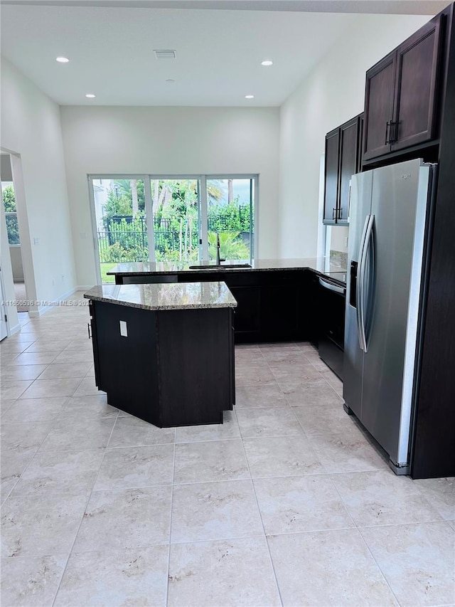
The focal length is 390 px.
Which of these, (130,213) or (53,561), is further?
(130,213)

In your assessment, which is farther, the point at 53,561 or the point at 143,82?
the point at 143,82

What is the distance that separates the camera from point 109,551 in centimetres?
166

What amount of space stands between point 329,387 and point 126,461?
1.76 metres

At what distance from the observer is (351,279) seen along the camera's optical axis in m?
2.55

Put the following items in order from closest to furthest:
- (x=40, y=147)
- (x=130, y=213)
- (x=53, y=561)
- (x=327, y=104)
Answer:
(x=53, y=561) < (x=327, y=104) < (x=40, y=147) < (x=130, y=213)

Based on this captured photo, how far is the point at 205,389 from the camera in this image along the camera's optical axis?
2668mm

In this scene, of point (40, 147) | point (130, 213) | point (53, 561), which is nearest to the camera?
point (53, 561)

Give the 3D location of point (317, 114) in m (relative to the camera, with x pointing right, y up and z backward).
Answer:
(1.22, 2.55, -5.28)

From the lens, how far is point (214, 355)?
263 cm

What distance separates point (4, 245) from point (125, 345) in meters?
2.97

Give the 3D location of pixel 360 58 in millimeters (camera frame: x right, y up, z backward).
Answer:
(1346, 2469, -3939)

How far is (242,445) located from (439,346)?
1.28 m

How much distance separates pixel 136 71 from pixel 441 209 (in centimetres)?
492

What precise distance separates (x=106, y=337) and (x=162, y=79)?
4490mm

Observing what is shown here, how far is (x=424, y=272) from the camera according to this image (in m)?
1.93

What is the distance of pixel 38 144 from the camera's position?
5938 mm

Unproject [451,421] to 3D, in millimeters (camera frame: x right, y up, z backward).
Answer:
(1198, -630, -2084)

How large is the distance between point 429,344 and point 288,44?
162 inches

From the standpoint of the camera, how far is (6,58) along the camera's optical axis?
4812mm

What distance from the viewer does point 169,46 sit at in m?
4.52

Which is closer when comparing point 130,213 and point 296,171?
point 296,171

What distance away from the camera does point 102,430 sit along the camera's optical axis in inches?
104
